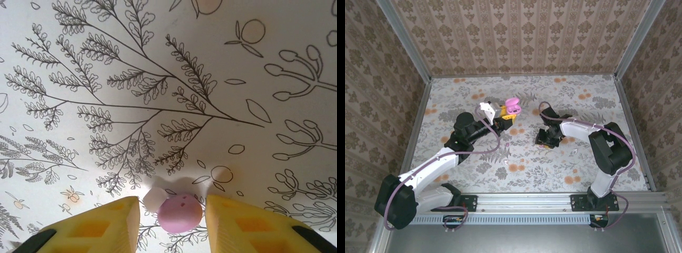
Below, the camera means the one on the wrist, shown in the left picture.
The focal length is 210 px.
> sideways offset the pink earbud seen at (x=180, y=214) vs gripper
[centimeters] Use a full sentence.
For the fingers to line up with the pink earbud seen at (x=180, y=214), the hand should shift 0.4 cm to the right.
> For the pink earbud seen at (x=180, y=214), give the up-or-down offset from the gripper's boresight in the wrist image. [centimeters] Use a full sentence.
In the tool frame, the up-or-down offset from the tool line to the pink earbud seen at (x=180, y=214) is 0.3 cm down.
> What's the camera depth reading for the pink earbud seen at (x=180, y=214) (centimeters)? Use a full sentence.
The z-distance from the camera to the pink earbud seen at (x=180, y=214) is 9.2 cm.
